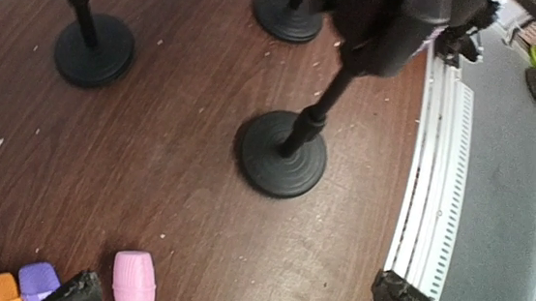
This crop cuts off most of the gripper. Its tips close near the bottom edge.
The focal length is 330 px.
Prompt: Is the microphone at (133, 275) less than 30 cm from where the fingers end? Return JSON.
Response: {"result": true}

